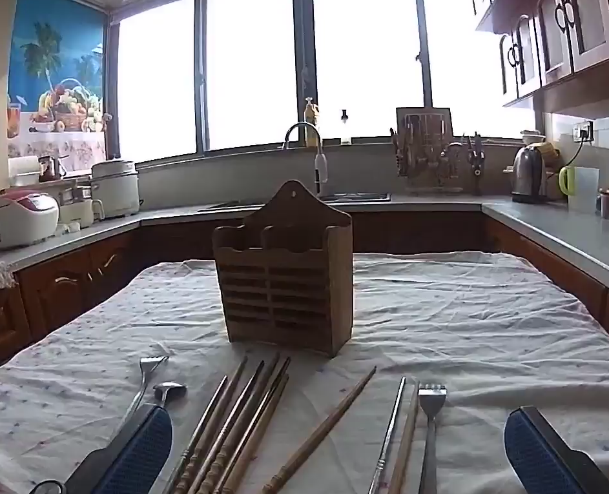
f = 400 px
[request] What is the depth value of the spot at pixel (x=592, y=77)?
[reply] Around 105.4 cm.
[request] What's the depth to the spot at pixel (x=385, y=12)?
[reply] Around 226.5 cm.
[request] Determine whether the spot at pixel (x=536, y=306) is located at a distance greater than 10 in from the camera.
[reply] Yes.
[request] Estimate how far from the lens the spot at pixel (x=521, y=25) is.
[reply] Around 159.4 cm.
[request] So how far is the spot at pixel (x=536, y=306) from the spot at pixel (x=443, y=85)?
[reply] Around 223.2 cm.
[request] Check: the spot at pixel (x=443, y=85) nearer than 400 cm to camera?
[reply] Yes.
